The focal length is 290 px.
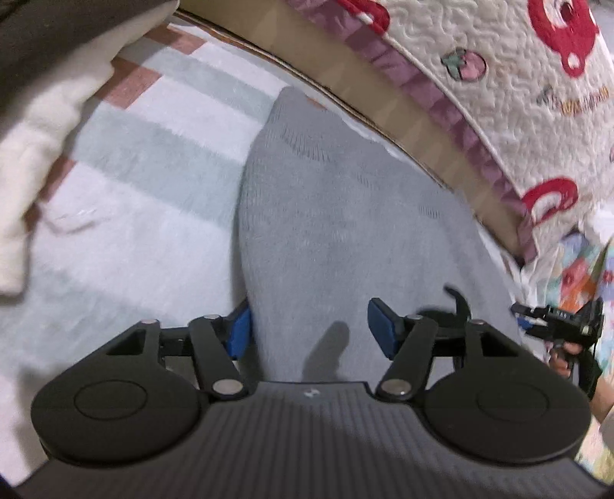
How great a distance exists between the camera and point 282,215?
0.654 ft

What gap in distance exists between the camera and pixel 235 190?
0.199 metres

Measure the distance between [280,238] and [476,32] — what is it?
1.433 feet

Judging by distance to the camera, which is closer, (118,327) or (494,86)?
(118,327)

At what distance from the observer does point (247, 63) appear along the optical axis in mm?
313

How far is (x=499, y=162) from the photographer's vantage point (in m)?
0.474

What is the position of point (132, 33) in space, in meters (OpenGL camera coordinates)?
(-0.147, 0.173, -0.158)

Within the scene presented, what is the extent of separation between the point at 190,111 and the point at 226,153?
54 mm

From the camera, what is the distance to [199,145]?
199 mm

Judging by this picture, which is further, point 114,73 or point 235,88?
point 235,88

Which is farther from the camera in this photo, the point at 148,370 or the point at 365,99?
the point at 365,99

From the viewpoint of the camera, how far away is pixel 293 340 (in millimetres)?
152

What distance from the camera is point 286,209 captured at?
0.205 meters

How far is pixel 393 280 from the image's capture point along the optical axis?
0.238m

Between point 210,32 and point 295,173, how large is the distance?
0.277 meters

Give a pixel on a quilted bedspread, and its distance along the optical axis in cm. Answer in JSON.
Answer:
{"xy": [499, 77], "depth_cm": 34.5}

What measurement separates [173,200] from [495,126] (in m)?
0.533

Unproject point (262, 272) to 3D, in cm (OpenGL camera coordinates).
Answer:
(-2.7, -1.8, -16.4)
